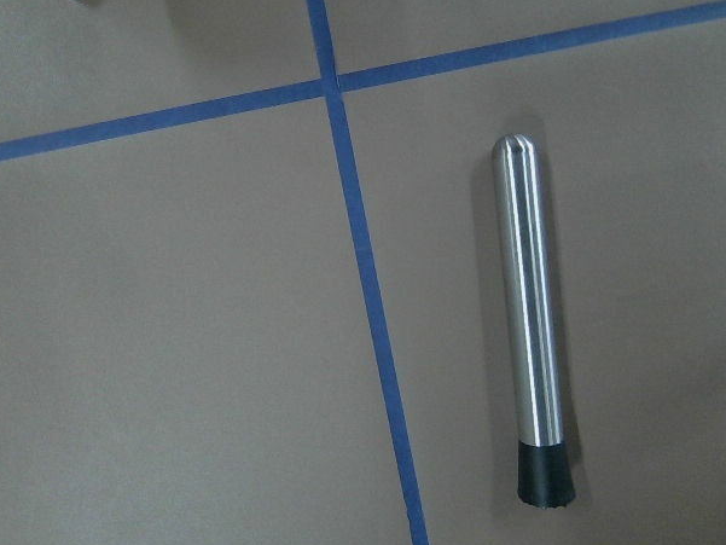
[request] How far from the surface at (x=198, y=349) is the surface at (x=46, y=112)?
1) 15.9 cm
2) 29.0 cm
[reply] 1)
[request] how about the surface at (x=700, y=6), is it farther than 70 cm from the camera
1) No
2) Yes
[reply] 1)
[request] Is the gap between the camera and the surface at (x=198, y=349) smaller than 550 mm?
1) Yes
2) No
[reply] 1)
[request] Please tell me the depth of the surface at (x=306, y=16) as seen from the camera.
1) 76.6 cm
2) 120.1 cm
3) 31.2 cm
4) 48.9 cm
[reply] 3)
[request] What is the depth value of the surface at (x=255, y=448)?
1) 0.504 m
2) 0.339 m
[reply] 2)
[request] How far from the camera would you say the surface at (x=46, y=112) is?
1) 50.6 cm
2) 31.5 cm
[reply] 2)
